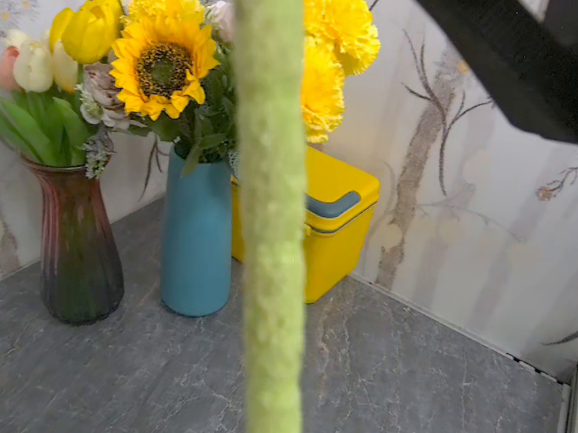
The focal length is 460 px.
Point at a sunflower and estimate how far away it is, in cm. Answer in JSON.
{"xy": [164, 49], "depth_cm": 40.1}
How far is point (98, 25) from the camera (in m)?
0.37
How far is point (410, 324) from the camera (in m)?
0.67
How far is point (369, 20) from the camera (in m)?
0.38
